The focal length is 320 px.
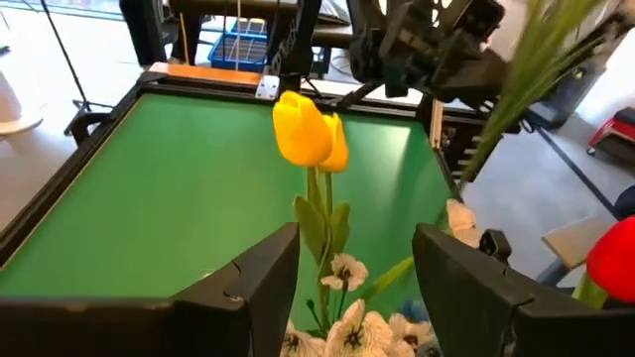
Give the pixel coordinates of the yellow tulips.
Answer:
[310, 131]

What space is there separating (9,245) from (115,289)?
167mm

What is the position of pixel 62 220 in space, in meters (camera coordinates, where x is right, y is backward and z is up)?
(-0.403, -0.495, -0.060)

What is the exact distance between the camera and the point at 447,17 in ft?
1.049

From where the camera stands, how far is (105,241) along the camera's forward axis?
47.9cm

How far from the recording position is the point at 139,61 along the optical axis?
7.324 ft

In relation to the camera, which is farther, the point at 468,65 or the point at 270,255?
the point at 468,65

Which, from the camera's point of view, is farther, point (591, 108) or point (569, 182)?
point (591, 108)

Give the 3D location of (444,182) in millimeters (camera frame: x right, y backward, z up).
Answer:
(270, -696, -2)

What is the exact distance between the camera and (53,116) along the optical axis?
1947mm

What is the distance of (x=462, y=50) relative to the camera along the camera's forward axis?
0.993 feet

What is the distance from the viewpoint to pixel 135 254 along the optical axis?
0.470m

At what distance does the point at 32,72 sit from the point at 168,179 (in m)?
2.562

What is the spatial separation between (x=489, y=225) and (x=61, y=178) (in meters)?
1.993

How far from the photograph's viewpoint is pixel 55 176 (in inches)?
21.25

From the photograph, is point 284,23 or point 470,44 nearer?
point 470,44

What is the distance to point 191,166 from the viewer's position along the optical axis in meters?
0.623

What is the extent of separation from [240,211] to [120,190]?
0.696 ft
